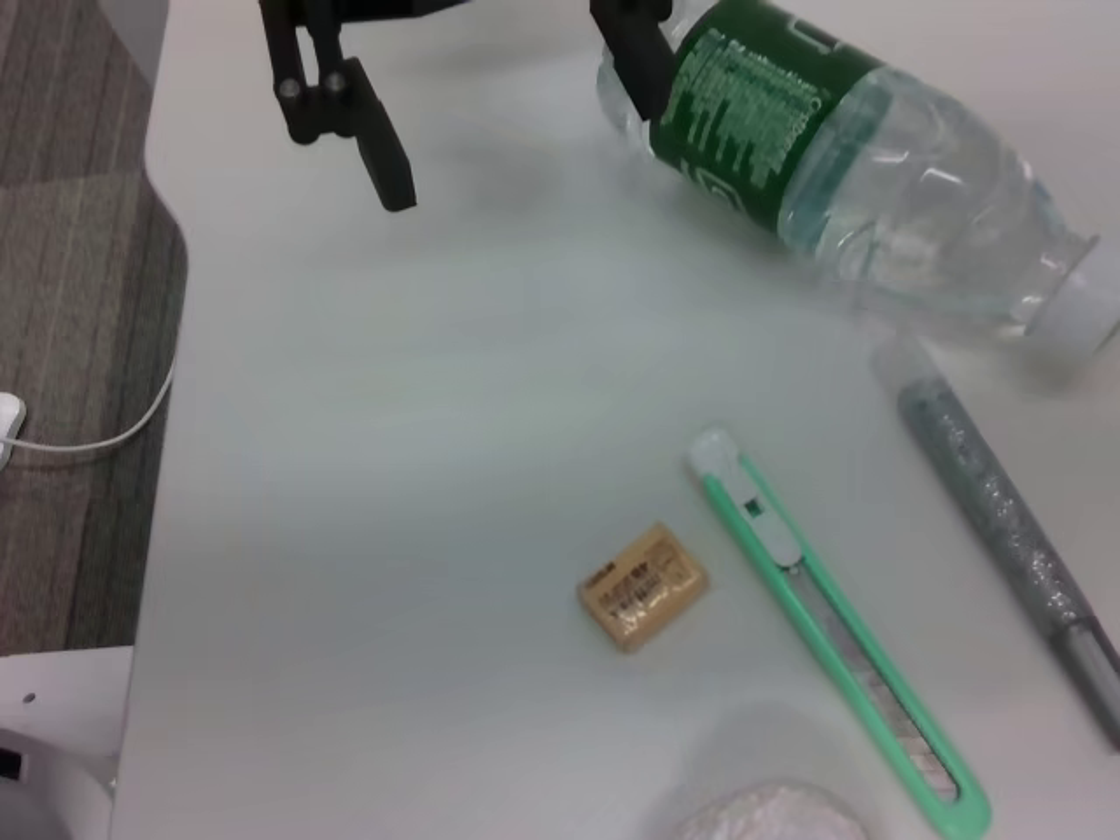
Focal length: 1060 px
What does the eraser at column 651, row 581 measure across? Tell me briefly.
Roughly 1.2 inches.

